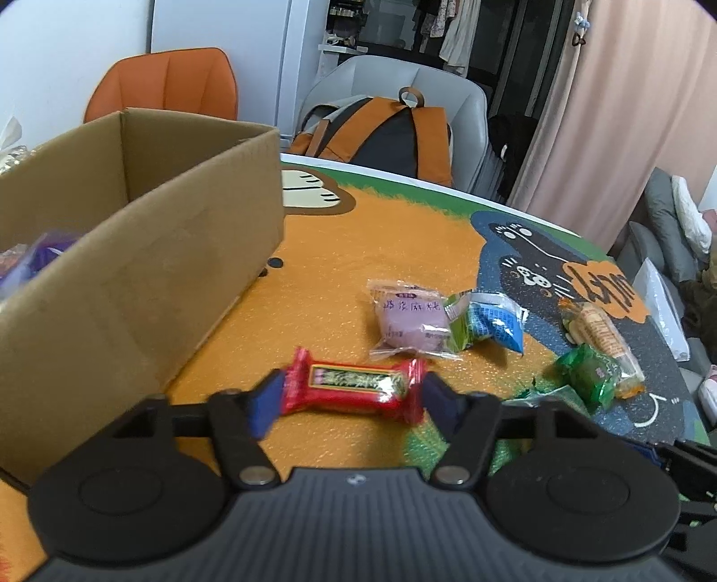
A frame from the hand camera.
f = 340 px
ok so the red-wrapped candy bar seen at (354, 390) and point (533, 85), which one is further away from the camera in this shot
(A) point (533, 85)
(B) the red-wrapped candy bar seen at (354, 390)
A
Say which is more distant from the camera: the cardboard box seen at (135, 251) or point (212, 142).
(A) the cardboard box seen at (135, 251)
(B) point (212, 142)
B
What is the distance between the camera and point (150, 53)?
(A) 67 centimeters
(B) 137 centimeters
A
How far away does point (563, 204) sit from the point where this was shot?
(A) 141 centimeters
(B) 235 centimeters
A
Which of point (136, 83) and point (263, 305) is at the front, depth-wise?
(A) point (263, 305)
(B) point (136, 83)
A
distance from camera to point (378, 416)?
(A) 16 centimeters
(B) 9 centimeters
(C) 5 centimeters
A
